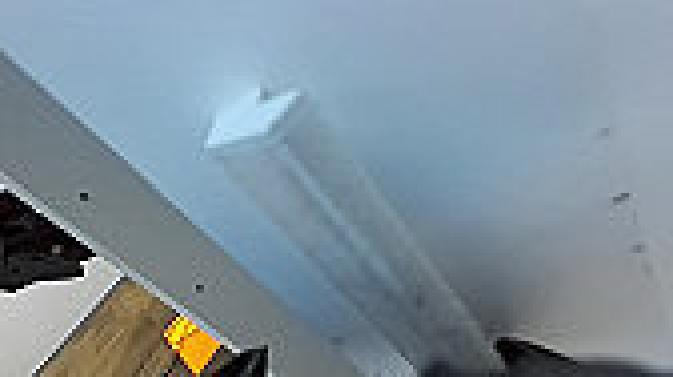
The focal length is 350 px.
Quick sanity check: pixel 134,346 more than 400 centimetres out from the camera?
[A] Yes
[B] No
B

